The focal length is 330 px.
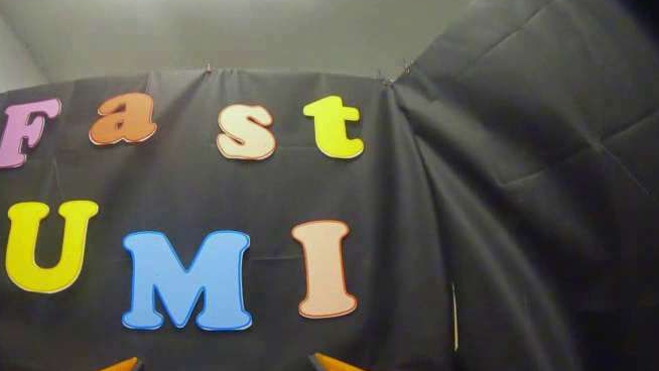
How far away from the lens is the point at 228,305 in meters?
0.70

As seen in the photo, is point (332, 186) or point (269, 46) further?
point (269, 46)

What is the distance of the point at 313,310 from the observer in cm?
76.4

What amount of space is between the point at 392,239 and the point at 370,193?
6.59 inches

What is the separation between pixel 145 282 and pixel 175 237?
155mm

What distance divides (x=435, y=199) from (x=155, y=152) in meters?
0.86

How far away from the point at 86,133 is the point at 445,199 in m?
1.14

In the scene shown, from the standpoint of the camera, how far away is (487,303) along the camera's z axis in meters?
0.75

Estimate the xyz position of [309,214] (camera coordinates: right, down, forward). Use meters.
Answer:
(-0.053, 0.089, 0.884)

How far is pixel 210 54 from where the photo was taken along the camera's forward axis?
7.627 feet

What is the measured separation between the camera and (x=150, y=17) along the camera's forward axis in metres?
1.85

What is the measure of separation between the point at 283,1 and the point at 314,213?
2.04m

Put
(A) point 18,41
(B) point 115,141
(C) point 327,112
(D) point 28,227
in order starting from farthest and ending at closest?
(A) point 18,41, (C) point 327,112, (B) point 115,141, (D) point 28,227

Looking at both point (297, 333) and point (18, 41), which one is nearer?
point (297, 333)

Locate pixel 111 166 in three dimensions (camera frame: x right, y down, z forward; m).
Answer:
(-0.612, -0.080, 0.772)

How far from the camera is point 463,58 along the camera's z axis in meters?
0.92

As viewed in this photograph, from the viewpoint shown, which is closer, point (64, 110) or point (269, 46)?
point (64, 110)

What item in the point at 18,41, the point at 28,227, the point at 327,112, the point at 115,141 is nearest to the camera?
the point at 28,227

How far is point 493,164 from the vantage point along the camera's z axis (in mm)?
826

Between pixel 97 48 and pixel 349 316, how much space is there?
2.67 meters

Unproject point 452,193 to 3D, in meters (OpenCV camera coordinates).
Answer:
(0.384, 0.014, 0.948)

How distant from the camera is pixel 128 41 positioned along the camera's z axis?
6.394 feet

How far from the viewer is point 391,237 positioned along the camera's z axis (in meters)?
0.93
